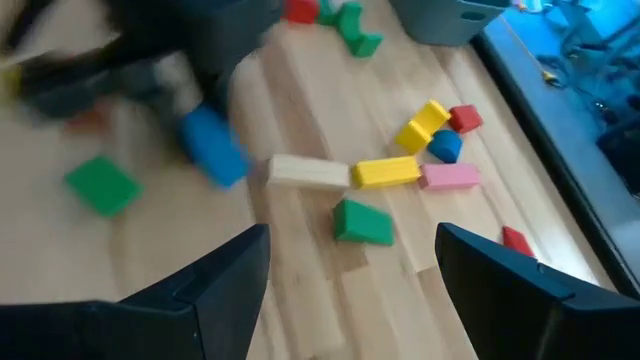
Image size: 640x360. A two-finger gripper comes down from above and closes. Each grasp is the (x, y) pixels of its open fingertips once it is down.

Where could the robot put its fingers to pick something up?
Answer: [[362, 200], [365, 254]]

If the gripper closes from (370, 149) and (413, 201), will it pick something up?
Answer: Yes

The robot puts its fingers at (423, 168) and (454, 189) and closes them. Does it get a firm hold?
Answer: No

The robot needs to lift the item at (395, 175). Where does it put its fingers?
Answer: [[425, 160], [442, 198]]

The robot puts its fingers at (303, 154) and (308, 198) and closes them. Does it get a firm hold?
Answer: Yes

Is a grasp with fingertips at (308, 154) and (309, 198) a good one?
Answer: Yes

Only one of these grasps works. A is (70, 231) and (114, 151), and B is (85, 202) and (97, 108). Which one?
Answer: A

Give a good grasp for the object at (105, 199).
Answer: [[71, 219], [139, 171]]

